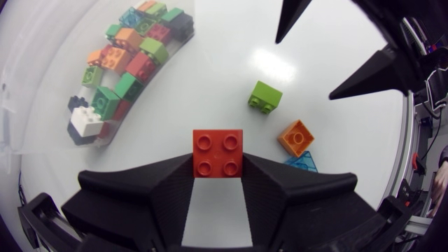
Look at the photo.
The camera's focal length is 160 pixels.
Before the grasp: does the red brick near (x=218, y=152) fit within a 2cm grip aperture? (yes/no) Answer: No.
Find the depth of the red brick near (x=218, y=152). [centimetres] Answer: I'd say 9.4cm.
